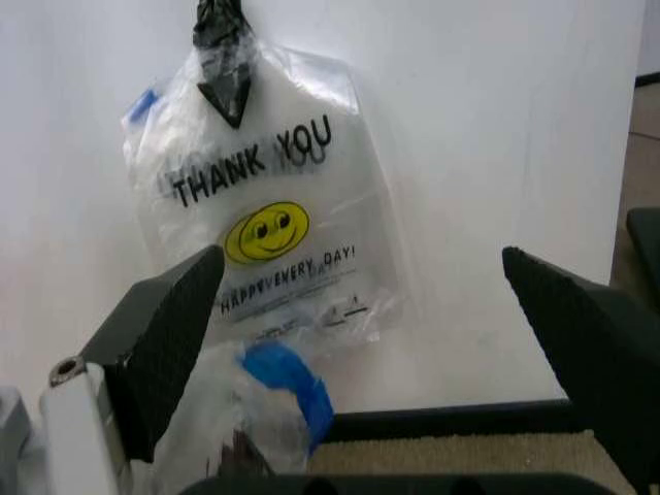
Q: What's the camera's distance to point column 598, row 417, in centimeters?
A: 8.5 cm
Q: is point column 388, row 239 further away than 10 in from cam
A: yes
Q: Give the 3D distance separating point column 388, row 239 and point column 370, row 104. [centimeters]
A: 14.3 cm
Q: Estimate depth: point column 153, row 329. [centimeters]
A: 7.8 cm
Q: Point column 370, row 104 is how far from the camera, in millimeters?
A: 462 mm
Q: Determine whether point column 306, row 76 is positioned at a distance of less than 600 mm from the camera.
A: yes
